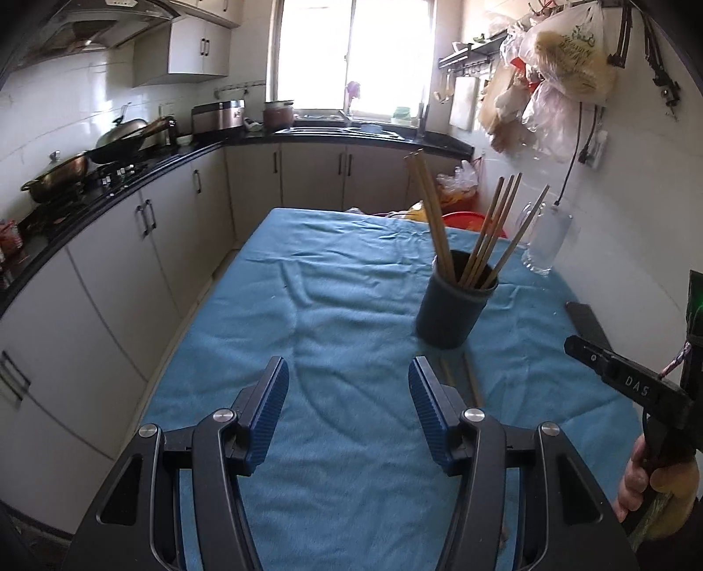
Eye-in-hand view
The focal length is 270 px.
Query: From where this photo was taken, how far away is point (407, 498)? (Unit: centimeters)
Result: about 18.4 cm
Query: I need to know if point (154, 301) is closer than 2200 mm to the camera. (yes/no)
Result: yes
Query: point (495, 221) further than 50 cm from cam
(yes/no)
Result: no
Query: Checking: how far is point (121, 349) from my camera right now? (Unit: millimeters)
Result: about 717 mm
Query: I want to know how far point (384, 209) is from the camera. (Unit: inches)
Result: about 60.9 in
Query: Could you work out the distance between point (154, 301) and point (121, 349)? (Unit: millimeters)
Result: about 271 mm
